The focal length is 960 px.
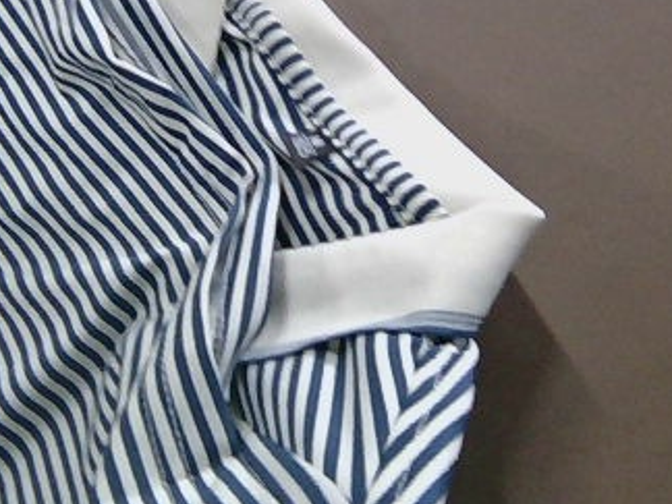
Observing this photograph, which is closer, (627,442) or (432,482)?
(432,482)

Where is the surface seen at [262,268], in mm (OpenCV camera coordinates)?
(-21, 5, 269)

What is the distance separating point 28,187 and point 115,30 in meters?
0.060

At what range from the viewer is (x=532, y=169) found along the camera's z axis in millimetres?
309

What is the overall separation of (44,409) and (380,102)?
0.142m

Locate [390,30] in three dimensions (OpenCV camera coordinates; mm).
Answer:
(19, -76, 323)

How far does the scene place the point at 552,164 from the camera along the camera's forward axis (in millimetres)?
308

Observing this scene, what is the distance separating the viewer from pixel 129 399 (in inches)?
10.09

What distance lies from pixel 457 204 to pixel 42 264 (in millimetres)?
136

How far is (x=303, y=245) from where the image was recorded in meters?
0.286

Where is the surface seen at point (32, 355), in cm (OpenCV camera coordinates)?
(-9.6, 3.3, 30.4)

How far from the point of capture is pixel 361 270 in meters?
0.267

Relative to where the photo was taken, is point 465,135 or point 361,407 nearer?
point 361,407

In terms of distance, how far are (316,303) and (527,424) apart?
3.19 inches

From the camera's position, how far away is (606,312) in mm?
300

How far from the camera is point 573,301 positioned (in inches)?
11.88

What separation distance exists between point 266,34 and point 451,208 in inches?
3.36

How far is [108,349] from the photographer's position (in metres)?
0.298

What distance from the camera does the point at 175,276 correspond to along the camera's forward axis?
291mm

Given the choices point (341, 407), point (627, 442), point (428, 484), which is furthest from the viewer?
point (627, 442)

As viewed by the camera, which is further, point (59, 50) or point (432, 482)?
point (59, 50)

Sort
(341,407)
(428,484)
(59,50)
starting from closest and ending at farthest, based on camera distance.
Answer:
(428,484), (341,407), (59,50)

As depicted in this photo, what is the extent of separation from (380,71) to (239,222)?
0.067 meters
